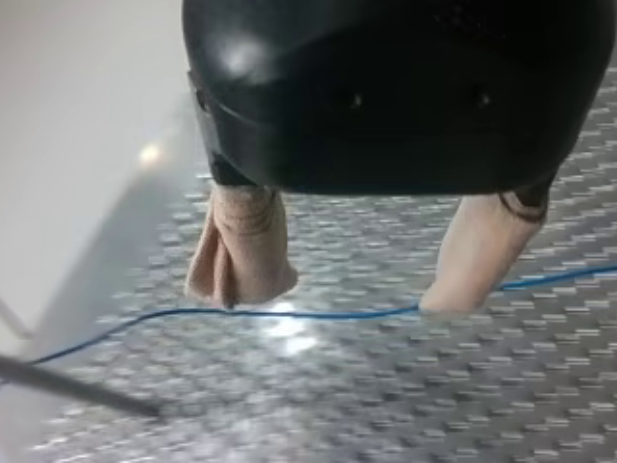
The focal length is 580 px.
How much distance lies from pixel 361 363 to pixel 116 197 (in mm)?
234

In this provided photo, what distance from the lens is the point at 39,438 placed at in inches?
15.64

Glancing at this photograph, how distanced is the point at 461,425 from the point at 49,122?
409mm

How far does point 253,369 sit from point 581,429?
203 millimetres

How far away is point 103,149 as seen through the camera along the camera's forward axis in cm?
48.7

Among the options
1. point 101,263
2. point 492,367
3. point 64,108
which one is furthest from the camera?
point 64,108

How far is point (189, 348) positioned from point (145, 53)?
0.269m

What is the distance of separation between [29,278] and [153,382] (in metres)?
0.136

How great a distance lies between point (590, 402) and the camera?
33.5cm

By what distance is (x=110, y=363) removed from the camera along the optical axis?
40.8 centimetres

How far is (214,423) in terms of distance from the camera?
0.376m

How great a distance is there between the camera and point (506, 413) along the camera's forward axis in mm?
342

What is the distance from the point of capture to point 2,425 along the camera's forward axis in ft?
1.334

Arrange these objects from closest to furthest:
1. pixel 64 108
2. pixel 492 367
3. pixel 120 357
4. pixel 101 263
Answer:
1. pixel 492 367
2. pixel 120 357
3. pixel 101 263
4. pixel 64 108

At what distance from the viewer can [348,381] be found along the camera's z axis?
1.213ft

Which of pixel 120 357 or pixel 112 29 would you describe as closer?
pixel 120 357

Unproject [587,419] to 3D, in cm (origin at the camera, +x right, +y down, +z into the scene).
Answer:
(16.1, 10.9, 33.2)

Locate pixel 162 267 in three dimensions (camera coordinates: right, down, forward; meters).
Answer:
(-0.106, 0.026, 0.431)

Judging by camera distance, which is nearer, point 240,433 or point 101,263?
point 240,433

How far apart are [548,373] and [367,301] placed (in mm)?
120

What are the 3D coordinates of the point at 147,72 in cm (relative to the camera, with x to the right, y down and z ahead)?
(-13.7, -13.5, 51.1)

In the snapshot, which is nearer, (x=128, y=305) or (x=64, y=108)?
(x=128, y=305)

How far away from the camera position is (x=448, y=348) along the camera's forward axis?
36.5 cm
